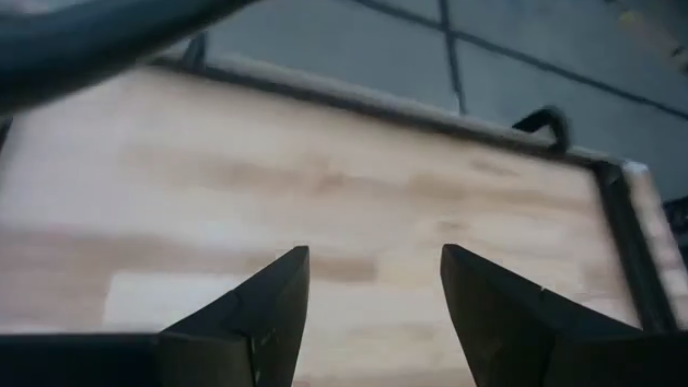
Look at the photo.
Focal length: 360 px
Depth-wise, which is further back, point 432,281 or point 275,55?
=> point 275,55
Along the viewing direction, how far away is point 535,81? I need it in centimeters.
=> 232
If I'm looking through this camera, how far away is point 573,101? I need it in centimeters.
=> 243
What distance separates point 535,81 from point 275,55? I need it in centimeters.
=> 176
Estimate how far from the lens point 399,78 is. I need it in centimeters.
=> 180
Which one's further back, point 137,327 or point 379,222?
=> point 379,222
